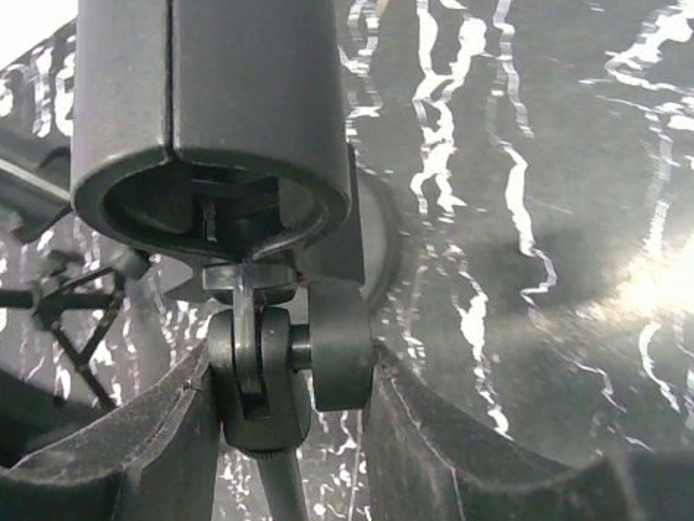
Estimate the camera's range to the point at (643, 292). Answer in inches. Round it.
Somewhere near 11 inches.

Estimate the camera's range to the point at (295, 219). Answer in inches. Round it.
Somewhere near 5 inches.

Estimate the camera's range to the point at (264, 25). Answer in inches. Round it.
Somewhere near 4 inches.

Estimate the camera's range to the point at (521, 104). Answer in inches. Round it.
Somewhere near 13 inches.

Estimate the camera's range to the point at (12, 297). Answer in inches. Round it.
Somewhere near 15 inches.

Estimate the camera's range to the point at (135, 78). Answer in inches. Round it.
Somewhere near 3 inches.

